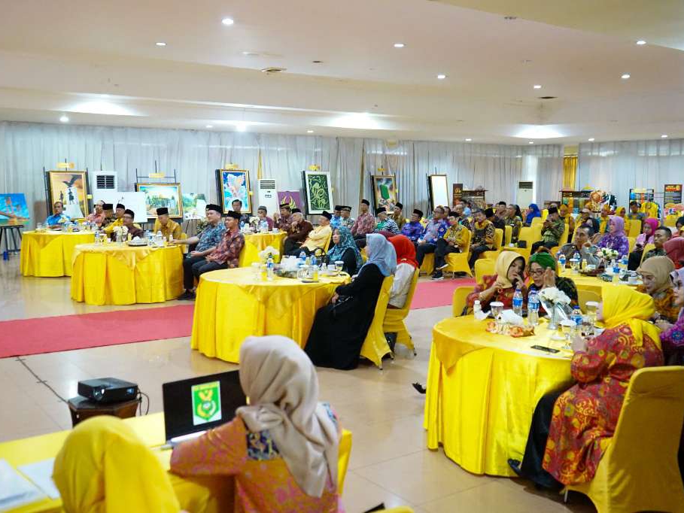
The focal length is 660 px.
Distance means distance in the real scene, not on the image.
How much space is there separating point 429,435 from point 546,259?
1855 millimetres

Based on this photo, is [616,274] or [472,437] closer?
[472,437]

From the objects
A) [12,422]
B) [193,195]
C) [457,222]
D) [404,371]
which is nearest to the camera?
[12,422]

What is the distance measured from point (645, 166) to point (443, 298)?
41.7 ft

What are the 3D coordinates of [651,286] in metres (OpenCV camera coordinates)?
(2.20, 0.22, 4.68)

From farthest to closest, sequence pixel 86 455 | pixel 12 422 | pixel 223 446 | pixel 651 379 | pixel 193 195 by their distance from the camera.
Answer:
pixel 193 195
pixel 12 422
pixel 651 379
pixel 223 446
pixel 86 455

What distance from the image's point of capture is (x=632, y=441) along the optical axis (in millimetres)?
3333

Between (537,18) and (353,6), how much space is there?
2255mm

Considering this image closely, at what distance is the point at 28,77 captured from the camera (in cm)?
1152

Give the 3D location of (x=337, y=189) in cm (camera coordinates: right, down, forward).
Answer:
(-13, -200, 1956)

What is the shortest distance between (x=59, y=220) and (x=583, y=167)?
50.7 feet

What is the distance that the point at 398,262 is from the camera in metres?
7.95

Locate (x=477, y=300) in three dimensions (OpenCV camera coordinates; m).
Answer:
(1.07, 0.35, 5.19)

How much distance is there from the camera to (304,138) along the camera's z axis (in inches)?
744

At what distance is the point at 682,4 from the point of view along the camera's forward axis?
556cm

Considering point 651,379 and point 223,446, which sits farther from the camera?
point 651,379

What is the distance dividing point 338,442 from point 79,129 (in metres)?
15.2

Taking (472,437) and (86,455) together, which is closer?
(86,455)

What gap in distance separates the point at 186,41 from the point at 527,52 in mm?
5070

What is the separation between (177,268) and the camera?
32.3ft

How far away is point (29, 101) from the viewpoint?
12.5 m

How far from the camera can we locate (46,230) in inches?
476

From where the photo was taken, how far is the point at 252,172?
1815cm
